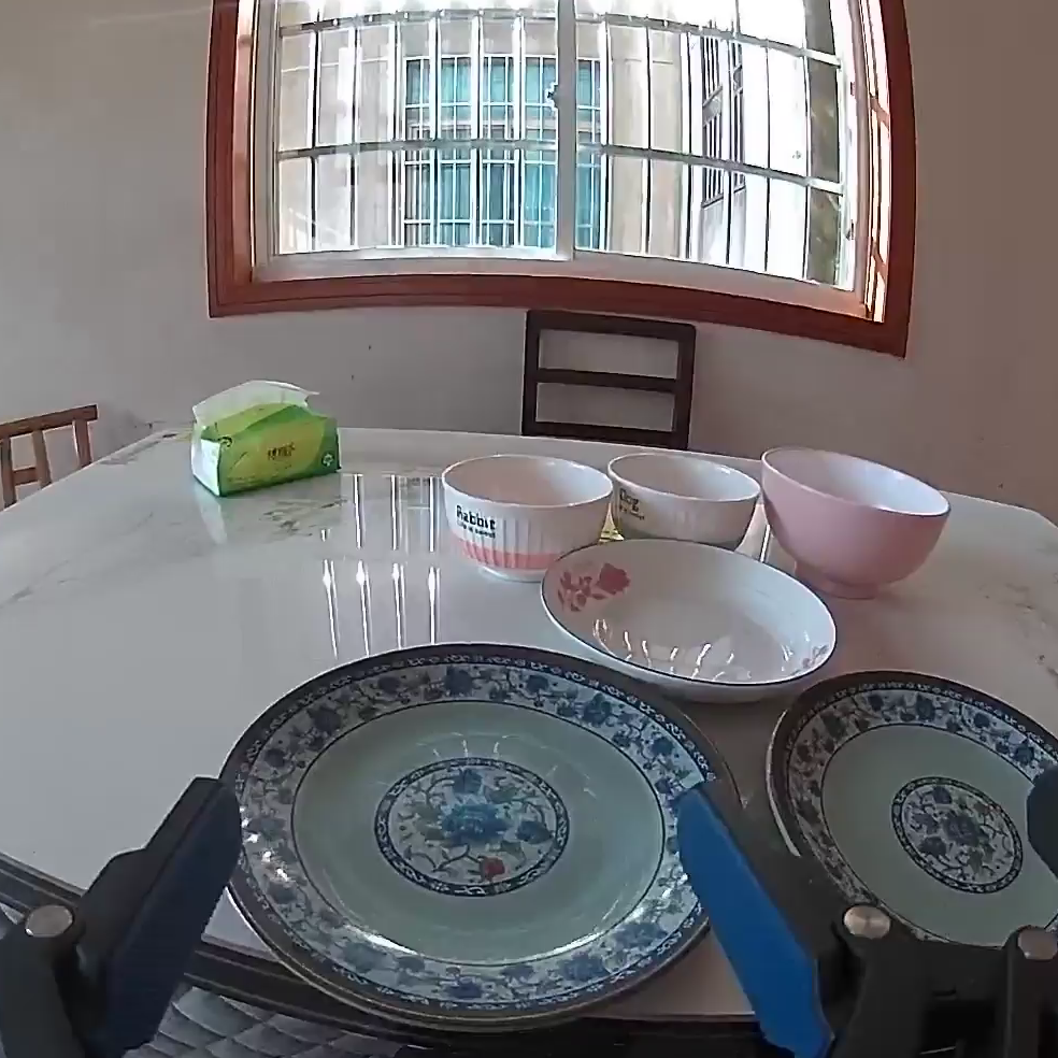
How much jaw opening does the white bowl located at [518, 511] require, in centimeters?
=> About 9.8 centimeters, judging by the image.
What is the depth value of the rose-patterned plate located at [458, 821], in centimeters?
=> The depth is 24.0 centimeters.
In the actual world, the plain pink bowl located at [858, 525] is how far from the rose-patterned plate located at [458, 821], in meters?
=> Estimated: 0.308 meters.
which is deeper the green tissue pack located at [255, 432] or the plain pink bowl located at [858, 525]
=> The green tissue pack is more distant.
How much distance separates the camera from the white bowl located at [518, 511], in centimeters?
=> 38.2 centimeters or so.
